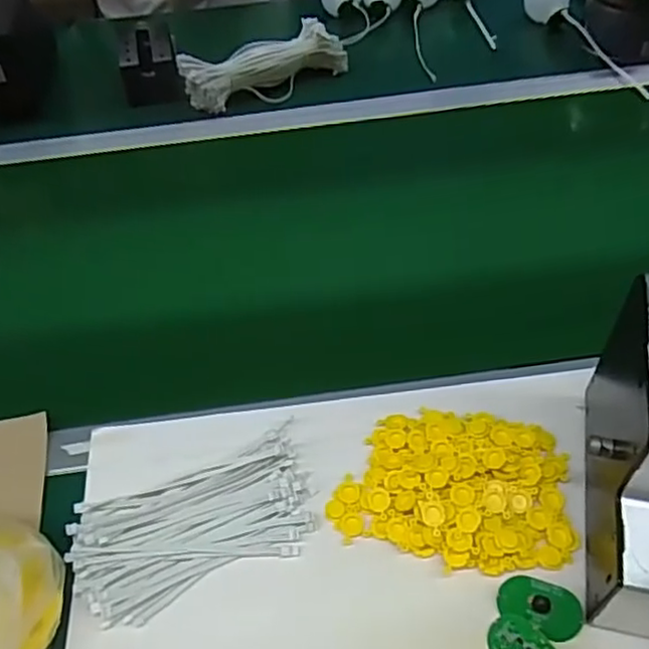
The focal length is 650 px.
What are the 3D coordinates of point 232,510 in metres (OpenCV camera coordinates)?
(-0.067, 0.136, 0.473)

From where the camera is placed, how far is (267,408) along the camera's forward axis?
1.719 feet

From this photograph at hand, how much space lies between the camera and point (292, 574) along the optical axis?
0.449 meters

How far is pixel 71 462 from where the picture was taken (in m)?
0.519

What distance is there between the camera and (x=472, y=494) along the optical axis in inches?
18.14

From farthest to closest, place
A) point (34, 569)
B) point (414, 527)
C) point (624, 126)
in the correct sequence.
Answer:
point (624, 126), point (414, 527), point (34, 569)

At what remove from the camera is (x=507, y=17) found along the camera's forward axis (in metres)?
0.941

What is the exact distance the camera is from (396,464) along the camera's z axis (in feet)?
1.597

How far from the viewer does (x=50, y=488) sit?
0.501 meters

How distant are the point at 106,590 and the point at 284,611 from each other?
0.121 meters

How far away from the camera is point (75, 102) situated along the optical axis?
3.640 ft

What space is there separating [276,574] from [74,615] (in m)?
0.136

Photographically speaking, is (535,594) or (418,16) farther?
(418,16)

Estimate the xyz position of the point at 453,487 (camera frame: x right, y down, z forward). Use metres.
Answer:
(0.092, 0.117, 0.465)

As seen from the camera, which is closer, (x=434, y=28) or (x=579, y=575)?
(x=579, y=575)

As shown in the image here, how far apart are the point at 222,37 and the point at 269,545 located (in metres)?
1.114

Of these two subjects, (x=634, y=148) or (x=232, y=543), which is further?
(x=634, y=148)

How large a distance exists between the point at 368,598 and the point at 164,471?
18.2 centimetres

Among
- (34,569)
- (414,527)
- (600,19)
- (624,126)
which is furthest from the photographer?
(624,126)

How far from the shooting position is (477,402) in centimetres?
54.2

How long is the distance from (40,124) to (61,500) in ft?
2.121

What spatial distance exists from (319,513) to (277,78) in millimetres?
602

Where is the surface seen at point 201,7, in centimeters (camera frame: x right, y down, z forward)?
(-22.7, -58.5, 122.4)
